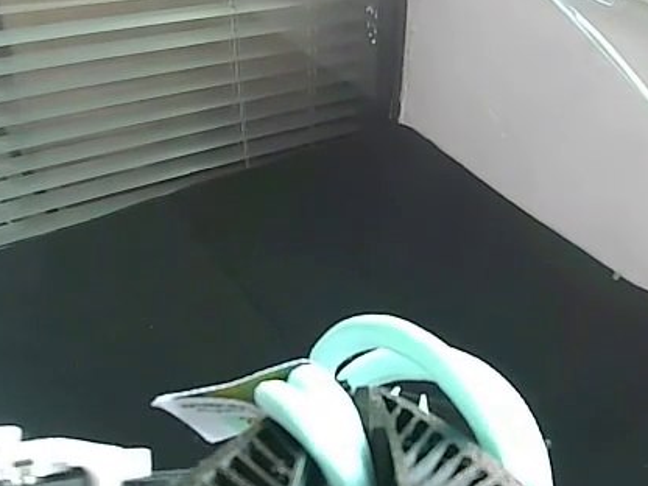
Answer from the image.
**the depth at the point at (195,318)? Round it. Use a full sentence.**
In this image, the depth of the point at (195,318) is roughly 24 inches.

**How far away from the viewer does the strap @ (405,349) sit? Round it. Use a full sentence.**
The camera sees the strap @ (405,349) at a depth of 5 inches.

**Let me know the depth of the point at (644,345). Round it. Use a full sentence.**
From the viewpoint of this photo, the point at (644,345) is 22 inches away.

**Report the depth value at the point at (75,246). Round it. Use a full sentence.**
Measured from the camera, the point at (75,246) is 27 inches away.

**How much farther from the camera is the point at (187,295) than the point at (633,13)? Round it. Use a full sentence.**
Behind the point at (633,13), at a greater camera distance, sits the point at (187,295), by 4 inches.

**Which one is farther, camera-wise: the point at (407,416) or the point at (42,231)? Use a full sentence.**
Of the point at (407,416) and the point at (42,231), the camera is farther from the point at (42,231).

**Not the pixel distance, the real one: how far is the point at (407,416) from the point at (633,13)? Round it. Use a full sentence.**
As the crow flies, the point at (407,416) to the point at (633,13) is 19 inches.

